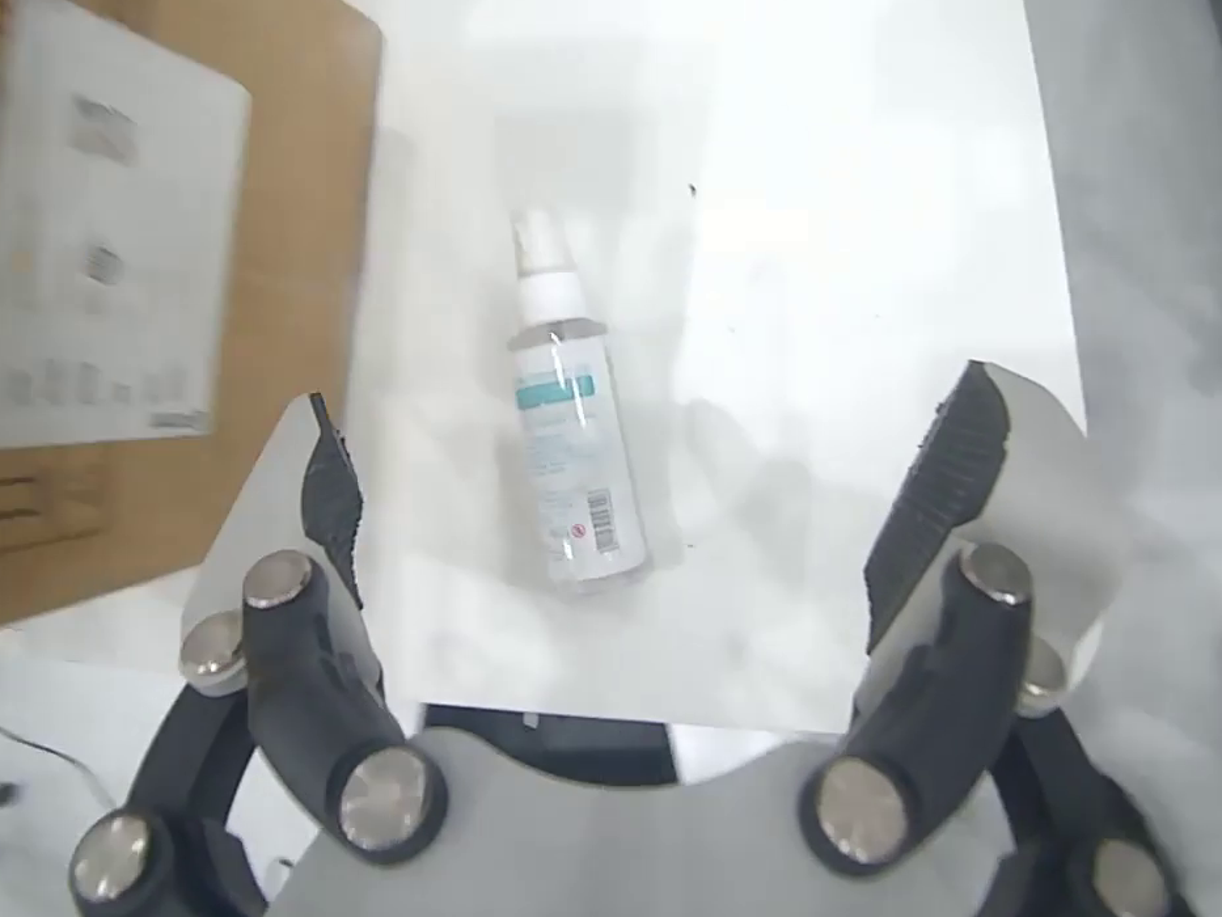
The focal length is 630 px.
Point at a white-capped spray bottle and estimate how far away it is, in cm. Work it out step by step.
Location: (565, 391)
Opposite edges: (533, 210), (601, 584)
Size in pixels = sqrt((601 - 533)^2 + (584 - 210)^2) = 380 px
Physical size: about 15.1 cm
Distance from the camera = focal length * physical size / size in pixels = 630 * 15.1 / 380 = 25.0 cm
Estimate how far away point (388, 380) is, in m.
0.29
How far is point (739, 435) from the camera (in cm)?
23.6
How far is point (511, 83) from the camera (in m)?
0.27
